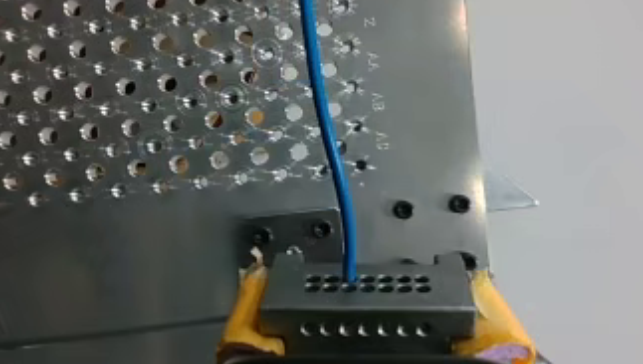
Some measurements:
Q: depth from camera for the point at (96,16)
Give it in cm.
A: 30.4 cm
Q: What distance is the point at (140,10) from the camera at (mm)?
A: 304 mm
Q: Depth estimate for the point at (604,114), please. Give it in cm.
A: 32.4 cm
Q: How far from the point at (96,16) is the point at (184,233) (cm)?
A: 11.4 cm
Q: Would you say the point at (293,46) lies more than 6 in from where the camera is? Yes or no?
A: yes
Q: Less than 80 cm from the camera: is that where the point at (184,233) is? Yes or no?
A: yes
